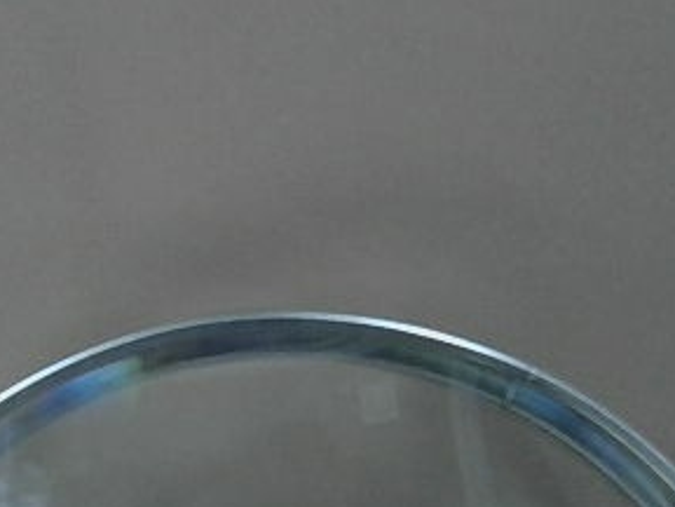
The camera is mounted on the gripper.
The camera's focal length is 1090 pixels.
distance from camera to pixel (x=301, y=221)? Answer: 211 mm
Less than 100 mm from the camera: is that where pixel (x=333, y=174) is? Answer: no
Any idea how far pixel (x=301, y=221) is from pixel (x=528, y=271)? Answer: 44 mm
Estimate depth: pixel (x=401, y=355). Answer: 200 mm
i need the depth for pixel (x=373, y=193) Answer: 212 mm
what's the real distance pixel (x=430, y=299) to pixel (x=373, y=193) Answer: 23 mm
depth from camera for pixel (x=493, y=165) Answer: 215 mm
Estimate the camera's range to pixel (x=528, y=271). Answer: 214 mm
